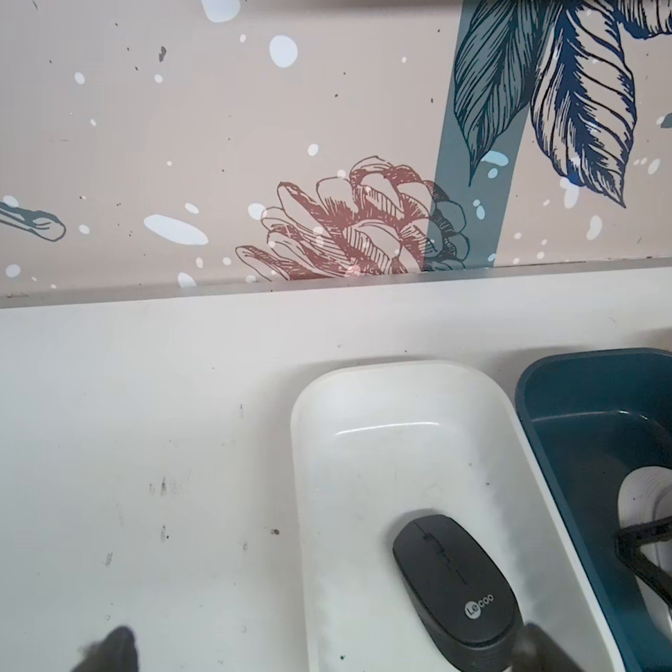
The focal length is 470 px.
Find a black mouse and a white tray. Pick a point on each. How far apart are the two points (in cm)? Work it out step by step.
Black mouse: pixel (466, 605), depth ~ 28.8 cm
White tray: pixel (411, 443), depth ~ 39.3 cm
Offset across the image ~ 8.1 cm
Depth offset = 39.3 - 28.8 = 10.5 cm
Total distance = sqrt(offset across the image**2 + depth offset**2) = sqrt(8.1**2 + 10.5**2) = 13.3 cm
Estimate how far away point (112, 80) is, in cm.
40.4
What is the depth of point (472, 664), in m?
0.279
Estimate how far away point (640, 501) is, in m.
0.290
